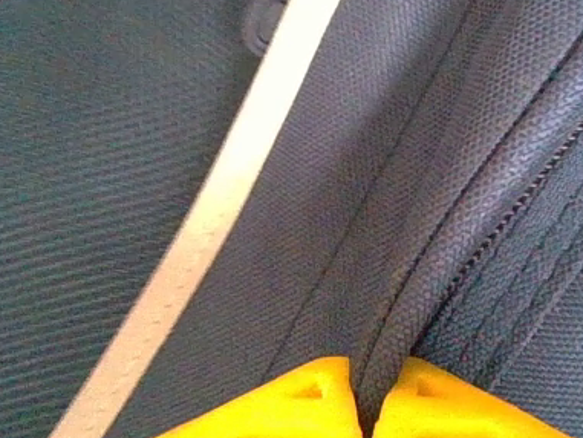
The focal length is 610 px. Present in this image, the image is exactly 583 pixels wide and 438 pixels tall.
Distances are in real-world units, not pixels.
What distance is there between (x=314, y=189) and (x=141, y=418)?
0.06m

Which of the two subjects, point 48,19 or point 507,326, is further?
point 48,19

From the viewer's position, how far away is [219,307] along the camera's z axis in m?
0.12

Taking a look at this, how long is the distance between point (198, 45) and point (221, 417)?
0.258 feet

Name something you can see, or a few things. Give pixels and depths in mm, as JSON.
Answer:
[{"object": "zip", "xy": [540, 179], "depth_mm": 82}]

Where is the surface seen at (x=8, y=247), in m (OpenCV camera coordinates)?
(-0.057, 0.005, 0.129)

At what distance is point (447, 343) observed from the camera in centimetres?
8.7

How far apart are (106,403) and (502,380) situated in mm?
79

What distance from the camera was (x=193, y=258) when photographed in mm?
126

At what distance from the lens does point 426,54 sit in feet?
0.34

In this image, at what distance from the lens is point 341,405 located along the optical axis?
77mm

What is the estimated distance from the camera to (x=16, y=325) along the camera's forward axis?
12.9cm

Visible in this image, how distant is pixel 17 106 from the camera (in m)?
0.13

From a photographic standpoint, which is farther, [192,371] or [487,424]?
[192,371]

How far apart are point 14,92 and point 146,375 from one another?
66mm

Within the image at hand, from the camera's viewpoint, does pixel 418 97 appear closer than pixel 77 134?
Yes

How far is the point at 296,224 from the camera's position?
11.8cm

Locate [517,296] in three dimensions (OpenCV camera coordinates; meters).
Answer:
(0.033, 0.011, 0.086)
